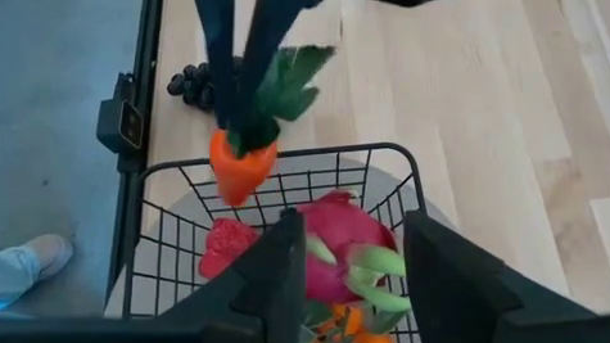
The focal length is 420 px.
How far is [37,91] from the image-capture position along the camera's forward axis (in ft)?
5.084

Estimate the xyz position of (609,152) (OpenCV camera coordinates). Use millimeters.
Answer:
(339, -21, 445)

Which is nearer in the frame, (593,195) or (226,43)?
(226,43)

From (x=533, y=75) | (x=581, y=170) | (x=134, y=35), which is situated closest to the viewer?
(x=581, y=170)

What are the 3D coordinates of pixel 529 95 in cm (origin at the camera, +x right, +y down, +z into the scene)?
(26.6, -9.0, 47.5)

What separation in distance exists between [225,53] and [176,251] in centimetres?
29.6

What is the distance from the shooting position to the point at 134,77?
0.504m

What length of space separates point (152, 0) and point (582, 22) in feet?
1.857

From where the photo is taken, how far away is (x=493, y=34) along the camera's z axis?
0.507 meters

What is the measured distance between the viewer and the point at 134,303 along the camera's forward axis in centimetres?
41.0

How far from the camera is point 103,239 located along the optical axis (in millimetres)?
1336

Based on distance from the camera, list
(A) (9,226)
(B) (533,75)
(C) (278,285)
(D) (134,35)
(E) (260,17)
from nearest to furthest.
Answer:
(C) (278,285)
(E) (260,17)
(B) (533,75)
(A) (9,226)
(D) (134,35)

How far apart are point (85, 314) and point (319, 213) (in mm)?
1203

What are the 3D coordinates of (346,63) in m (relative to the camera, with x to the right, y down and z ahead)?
(0.051, -0.134, 0.505)

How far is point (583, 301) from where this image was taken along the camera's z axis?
394 millimetres

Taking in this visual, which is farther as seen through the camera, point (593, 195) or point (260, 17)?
point (593, 195)

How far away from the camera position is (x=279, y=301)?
0.208 feet

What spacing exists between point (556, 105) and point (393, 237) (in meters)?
0.283

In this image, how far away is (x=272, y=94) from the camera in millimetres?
191

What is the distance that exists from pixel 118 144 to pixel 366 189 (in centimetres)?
26.9

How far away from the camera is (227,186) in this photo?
0.220 meters

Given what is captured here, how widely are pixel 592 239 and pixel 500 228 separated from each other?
9.3cm

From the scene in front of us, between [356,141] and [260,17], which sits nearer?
[260,17]
